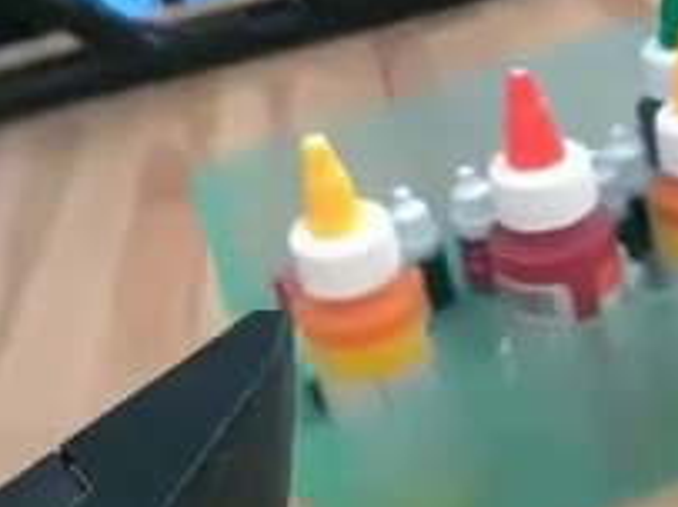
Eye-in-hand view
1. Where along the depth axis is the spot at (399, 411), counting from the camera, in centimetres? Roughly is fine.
Approximately 26 cm
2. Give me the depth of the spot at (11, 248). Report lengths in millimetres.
Approximately 557 mm
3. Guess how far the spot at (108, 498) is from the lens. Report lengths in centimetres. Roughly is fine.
Approximately 7 cm
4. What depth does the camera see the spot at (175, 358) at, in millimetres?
Approximately 426 mm
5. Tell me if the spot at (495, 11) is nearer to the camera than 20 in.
No
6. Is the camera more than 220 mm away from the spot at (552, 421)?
Yes
